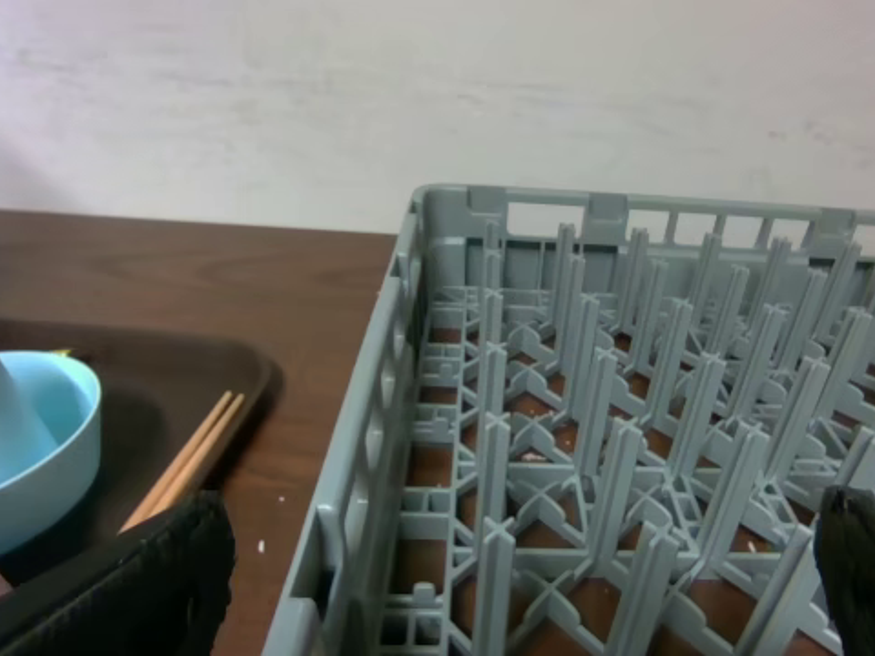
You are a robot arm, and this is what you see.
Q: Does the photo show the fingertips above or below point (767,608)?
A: Above
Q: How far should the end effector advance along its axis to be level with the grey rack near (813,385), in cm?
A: ~18.4 cm
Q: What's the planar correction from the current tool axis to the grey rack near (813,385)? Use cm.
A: Right 15.0 cm and down 7.8 cm
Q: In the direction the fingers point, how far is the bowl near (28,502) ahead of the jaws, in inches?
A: ~5.0 in
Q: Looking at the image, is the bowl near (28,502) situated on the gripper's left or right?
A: Left
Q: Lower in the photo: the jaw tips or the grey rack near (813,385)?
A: The jaw tips
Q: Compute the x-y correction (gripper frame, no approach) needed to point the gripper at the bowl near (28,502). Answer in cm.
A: Left 21.2 cm and down 10.6 cm
